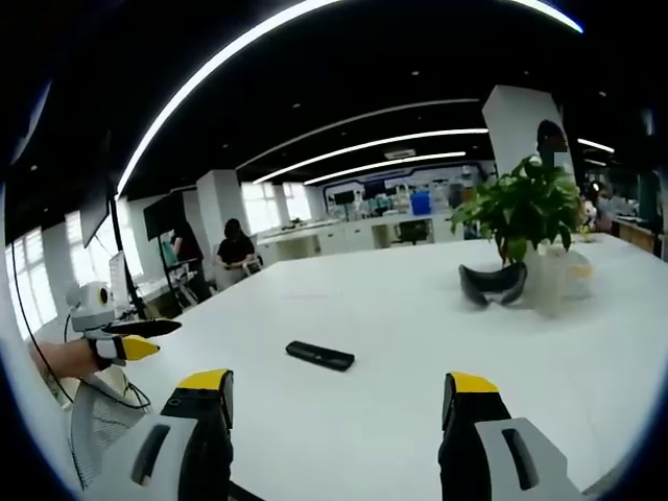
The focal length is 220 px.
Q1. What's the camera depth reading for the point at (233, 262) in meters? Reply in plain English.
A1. The distance between the lens and the point at (233, 262) is 2.13 m.

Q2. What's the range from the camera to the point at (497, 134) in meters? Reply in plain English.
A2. The z-distance from the camera to the point at (497, 134) is 1.95 m.

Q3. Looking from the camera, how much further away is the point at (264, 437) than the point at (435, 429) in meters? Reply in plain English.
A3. Depth-wise, the point at (264, 437) exceeds the point at (435, 429) by 0.03 m.

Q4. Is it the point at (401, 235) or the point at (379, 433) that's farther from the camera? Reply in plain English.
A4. Of the point at (401, 235) and the point at (379, 433), the more distant from the viewpoint is the point at (401, 235).

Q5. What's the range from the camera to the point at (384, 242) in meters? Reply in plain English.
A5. The distance from the camera to the point at (384, 242) is 3.08 m.

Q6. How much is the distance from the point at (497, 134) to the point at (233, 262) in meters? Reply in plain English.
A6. The point at (233, 262) lies at a distance from the point at (497, 134) of about 3.68 m.

